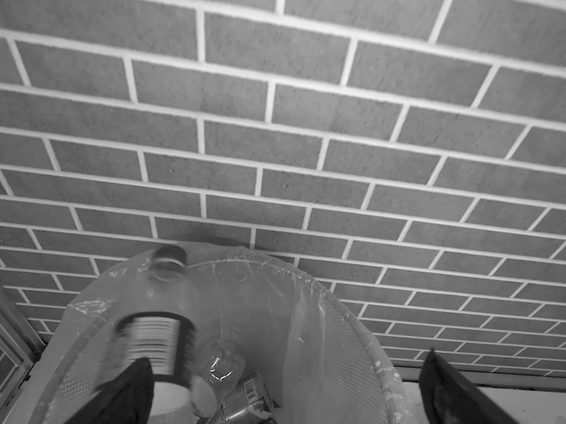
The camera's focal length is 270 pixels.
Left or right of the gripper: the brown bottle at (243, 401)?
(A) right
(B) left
(B) left
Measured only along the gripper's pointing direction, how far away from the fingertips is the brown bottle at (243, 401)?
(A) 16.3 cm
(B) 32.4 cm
(A) 16.3 cm
